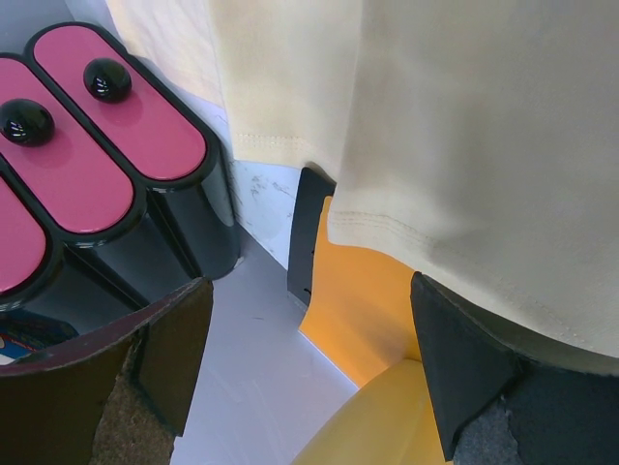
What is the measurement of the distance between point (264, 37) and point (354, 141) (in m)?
0.058

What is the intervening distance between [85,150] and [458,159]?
0.245m

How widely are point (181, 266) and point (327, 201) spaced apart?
0.206 metres

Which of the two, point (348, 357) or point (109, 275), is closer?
point (109, 275)

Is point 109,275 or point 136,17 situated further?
point 109,275

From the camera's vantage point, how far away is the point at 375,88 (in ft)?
0.422

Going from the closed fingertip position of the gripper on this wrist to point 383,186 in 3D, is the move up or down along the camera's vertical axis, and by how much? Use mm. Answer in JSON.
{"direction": "up", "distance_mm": 38}

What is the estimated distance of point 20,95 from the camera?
0.270m

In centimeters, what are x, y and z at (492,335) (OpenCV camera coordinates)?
(4.0, 2.3, 8.5)

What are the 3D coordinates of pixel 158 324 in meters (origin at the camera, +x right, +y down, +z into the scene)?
(-0.040, 0.023, 0.096)

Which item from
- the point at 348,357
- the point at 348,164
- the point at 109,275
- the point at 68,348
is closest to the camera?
the point at 68,348

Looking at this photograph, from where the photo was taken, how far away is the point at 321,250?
0.756 feet

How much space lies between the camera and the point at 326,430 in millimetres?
232

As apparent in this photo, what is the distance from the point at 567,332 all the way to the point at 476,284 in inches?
1.34

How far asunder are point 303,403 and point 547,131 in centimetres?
34.2

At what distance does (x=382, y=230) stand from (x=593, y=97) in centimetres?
9.0

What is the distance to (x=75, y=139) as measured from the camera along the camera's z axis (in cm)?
25.8

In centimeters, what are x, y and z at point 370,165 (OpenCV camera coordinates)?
(2.2, -2.7, 14.9)

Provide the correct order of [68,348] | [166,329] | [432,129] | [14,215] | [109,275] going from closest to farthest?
[68,348] < [166,329] < [432,129] < [14,215] < [109,275]

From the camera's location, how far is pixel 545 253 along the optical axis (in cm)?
11.9

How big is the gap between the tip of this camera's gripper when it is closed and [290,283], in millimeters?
186

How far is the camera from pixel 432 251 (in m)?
0.155

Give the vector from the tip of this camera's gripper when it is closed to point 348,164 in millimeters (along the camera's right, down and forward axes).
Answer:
(15, -47, 3)

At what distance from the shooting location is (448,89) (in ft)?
0.354

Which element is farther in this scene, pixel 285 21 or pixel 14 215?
pixel 14 215

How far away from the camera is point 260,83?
169 millimetres

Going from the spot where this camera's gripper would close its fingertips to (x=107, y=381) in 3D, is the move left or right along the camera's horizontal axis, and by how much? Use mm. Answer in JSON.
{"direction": "left", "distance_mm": 39}
